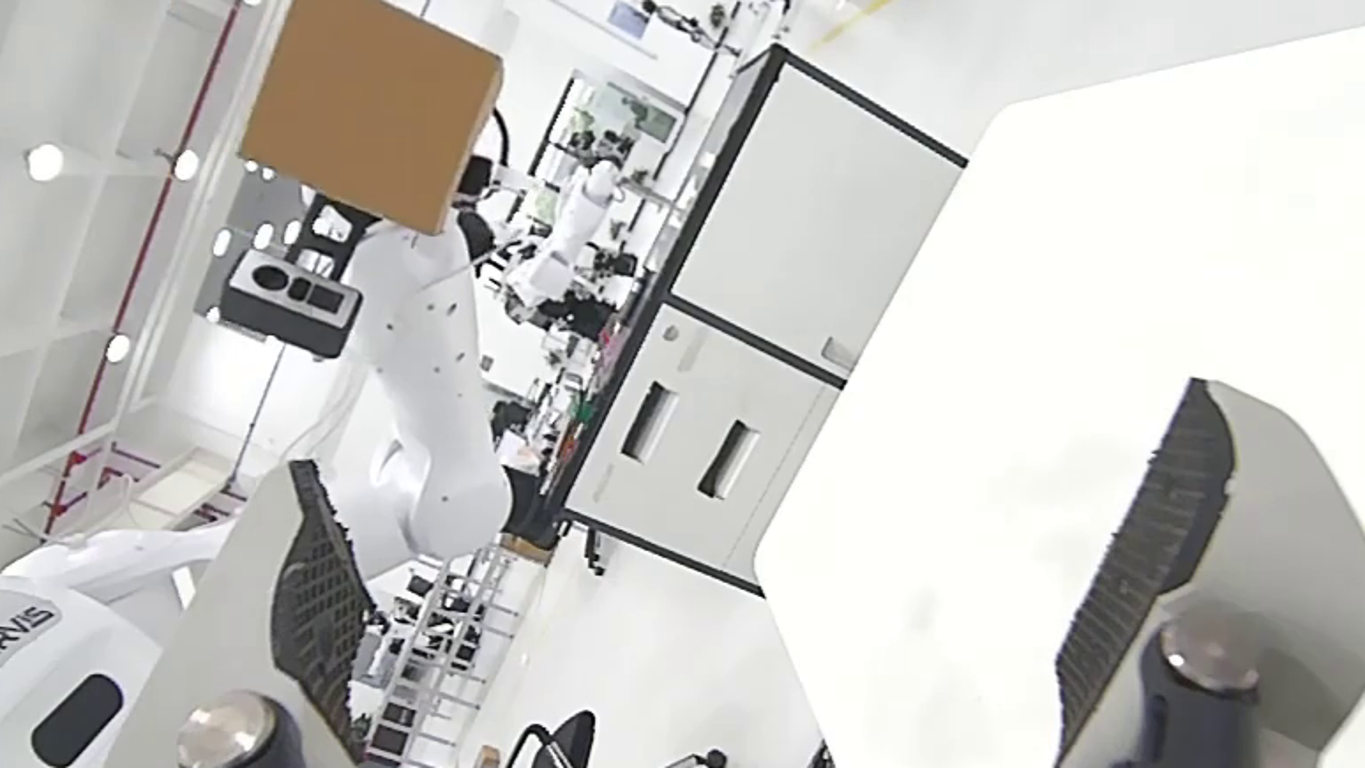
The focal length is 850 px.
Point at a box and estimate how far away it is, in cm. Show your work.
Position in the image: (371, 108)
Opposite edges: (332, 196), (409, 14)
Apparent size = √((409 - 332)² + (196 - 14)²) = 198 px
Actual size ≈ 8.2 cm
Distance from the camera = focal length · actual size / apparent size = 850 · 8.2 / 198 = 35.2 cm
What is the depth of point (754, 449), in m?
1.285
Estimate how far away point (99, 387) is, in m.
5.606
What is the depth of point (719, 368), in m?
1.245
